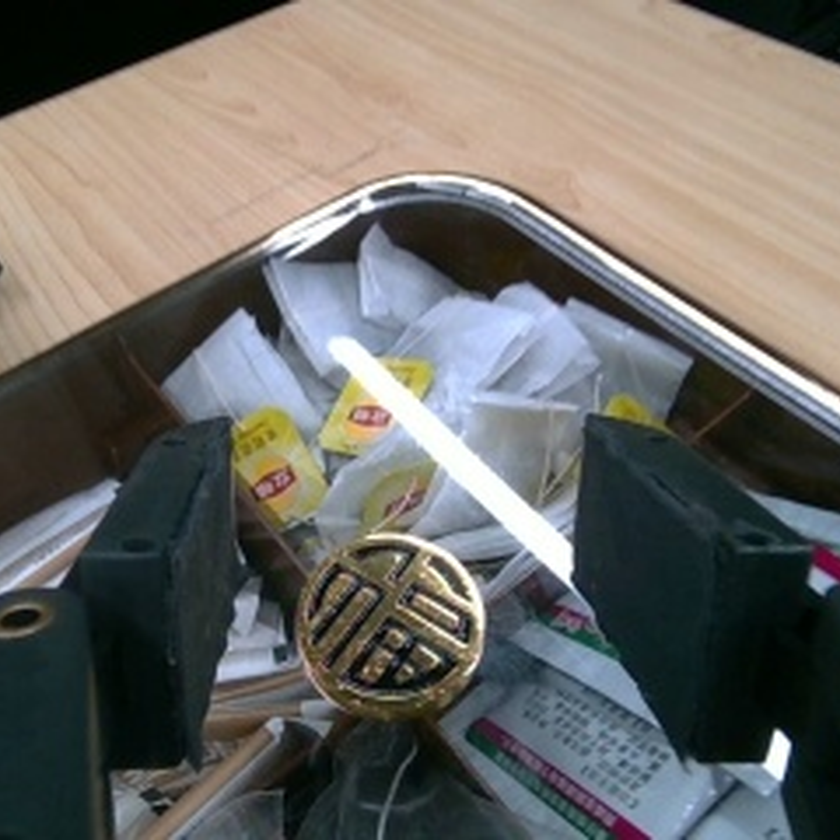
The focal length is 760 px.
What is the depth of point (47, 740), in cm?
5.5
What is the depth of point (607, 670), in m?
0.169
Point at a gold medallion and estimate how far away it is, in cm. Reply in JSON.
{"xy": [390, 621], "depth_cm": 13.4}
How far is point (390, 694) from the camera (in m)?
0.127
